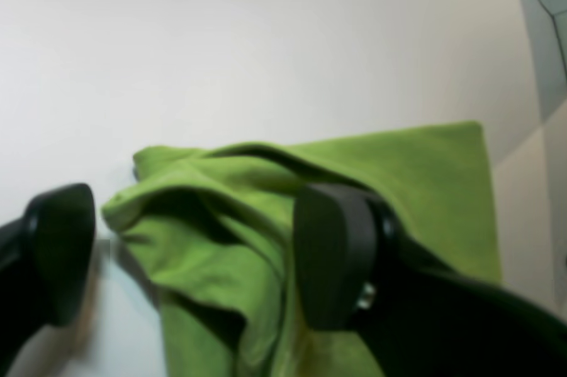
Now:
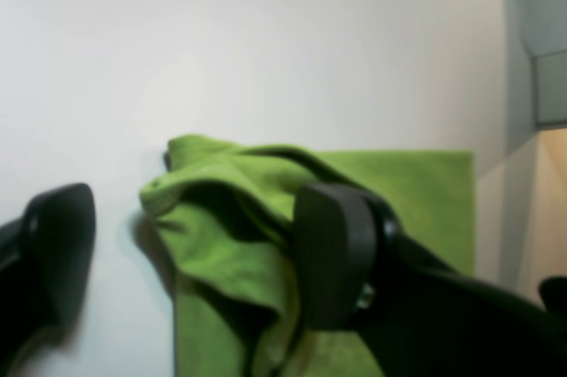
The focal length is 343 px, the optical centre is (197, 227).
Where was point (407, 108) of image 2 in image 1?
[405, 89]
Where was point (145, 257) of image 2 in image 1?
[126, 274]
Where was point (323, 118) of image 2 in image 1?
[307, 114]
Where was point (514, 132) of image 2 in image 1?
[546, 95]
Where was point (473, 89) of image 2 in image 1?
[485, 57]
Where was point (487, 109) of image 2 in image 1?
[506, 75]
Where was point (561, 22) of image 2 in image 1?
out of view
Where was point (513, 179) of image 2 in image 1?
[552, 145]
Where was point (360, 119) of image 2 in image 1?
[349, 108]
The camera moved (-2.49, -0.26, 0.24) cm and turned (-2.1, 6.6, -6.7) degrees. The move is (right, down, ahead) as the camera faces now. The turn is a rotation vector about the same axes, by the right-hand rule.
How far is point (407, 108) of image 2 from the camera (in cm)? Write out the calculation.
Same point in image 1: (405, 89)
Lens distortion: small
With the camera's turn undone = (405, 89) rotated by (2.1, -6.6, 6.7) degrees = (371, 105)
Shift in x = 371 - 407 = -36 px
Pixels from centre = 371 - 197 = 174 px
Depth = (focal length * move right - pixels from centre * move ahead) / shift = (343 * (-2.49) - 174 * 0.24) / (-36) = (-854.07 - 41.76) / (-36) = -895.83 / (-36) = 24.9 cm
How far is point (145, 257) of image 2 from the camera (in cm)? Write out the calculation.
Same point in image 1: (126, 274)
Lens distortion: small
With the camera's turn undone = (126, 274) rotated by (2.1, -6.6, 6.7) degrees = (80, 251)
Shift in x = 80 - 145 = -65 px
Pixels from centre = 80 - 197 = -117 px
Depth = (focal length * move right - pixels from centre * move ahead) / shift = (343 * (-2.49) - (-117) * 0.24) / (-65) = (-854.07 - (-28.08)) / (-65) = -825.99 / (-65) = 12.7 cm
